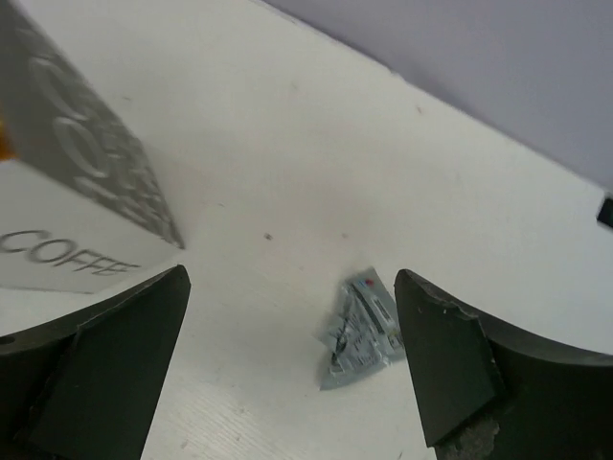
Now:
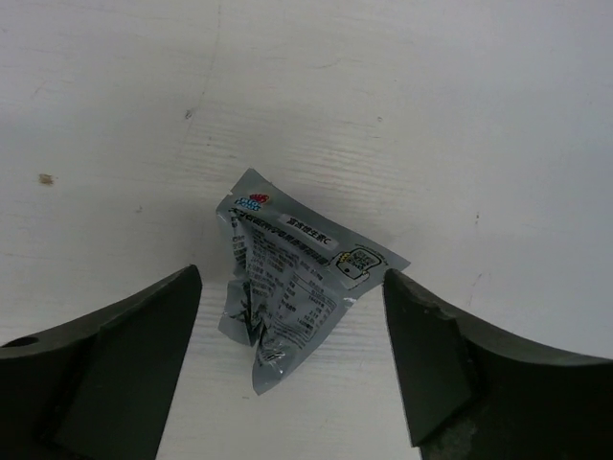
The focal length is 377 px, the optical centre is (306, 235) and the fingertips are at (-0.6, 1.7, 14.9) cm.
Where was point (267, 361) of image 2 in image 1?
[333, 373]
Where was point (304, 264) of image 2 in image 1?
[369, 329]
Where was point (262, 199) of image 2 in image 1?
[370, 283]
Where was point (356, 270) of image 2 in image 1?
[397, 343]
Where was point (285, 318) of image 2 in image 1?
[352, 352]
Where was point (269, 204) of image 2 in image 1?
[371, 287]
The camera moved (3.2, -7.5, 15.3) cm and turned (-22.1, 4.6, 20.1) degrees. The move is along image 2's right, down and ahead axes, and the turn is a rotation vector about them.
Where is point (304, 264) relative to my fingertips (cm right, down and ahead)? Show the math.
In image 1: (369, 329)
Lens distortion: small
Corrected for the turn = (369, 329) rotated by (22.1, -4.6, -20.1) degrees = (341, 162)
Shift in y = 162 - 264 = -102 px
Pixels from centre = 162 - 235 = -73 px
Depth = (focal length * move down - pixels from centre * move ahead) / shift = (377 * (-7.5) - (-73) * 15.3) / (-102) = (-2827.5 - (-1116.9)) / (-102) = -1710.6 / (-102) = 16.8 cm
Right of the camera = (x - centre x) * depth / focal length = (304 - 306) * 16.8 / 377 = -0.1 cm
Down from the camera = (y - centre y) * depth / focal length = (264 - 235) * 16.8 / 377 = 1.3 cm
Offset = (right, down, depth) - fingertips = (-0.1, 1.3, 16.8) - (-0.6, 1.7, 14.9) = (0.5, -0.4, 1.9) cm
Would the fingertips close on that exact spot? maybe
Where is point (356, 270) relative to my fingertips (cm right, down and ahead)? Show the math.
In image 1: (397, 343)
Lens distortion: small
Corrected for the turn = (397, 343) rotated by (22.1, -4.6, -20.1) degrees = (370, 166)
Shift in y = 166 - 270 = -104 px
Pixels from centre = 166 - 235 = -69 px
Depth = (focal length * move down - pixels from centre * move ahead) / shift = (377 * (-7.5) - (-69) * 15.3) / (-104) = (-2827.5 - (-1055.7)) / (-104) = -1771.8 / (-104) = 17.0 cm
Right of the camera = (x - centre x) * depth / focal length = (356 - 306) * 17.0 / 377 = 2.3 cm
Down from the camera = (y - centre y) * depth / focal length = (270 - 235) * 17.0 / 377 = 1.6 cm
Offset = (right, down, depth) - fingertips = (2.3, 1.6, 17.0) - (-0.6, 1.7, 14.9) = (2.9, -0.1, 2.1) cm
Would the fingertips close on that exact spot? maybe
